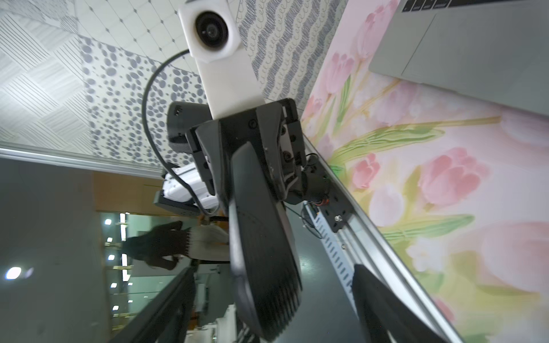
<question>Measure the point at [316, 77] to the point at [249, 66], straight line. In centimeters, please.</question>
<answer>55.0 centimetres.</answer>
<question>How far is the point at [152, 134] to the point at [253, 187] (centimeters)?</question>
<answer>65.2 centimetres.</answer>
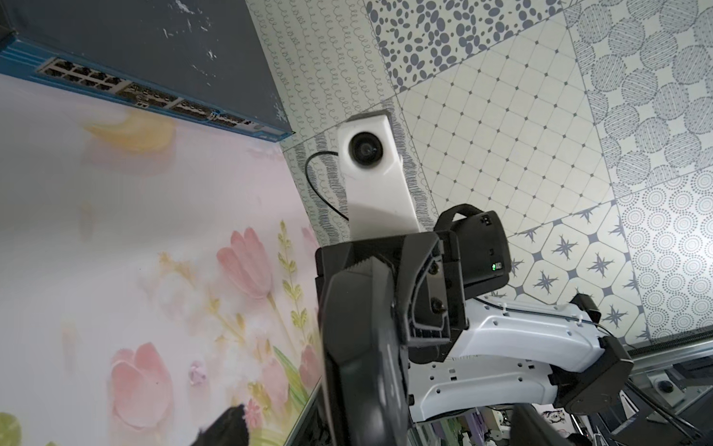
<question>Measure the point at [372, 440] to the point at [350, 94], straight line. In centimeters, please.</question>
<answer>73.2 centimetres.</answer>
<question>How far is the point at [64, 208] to the point at [657, 51] (centimeters)?</question>
<answer>90.3 centimetres.</answer>
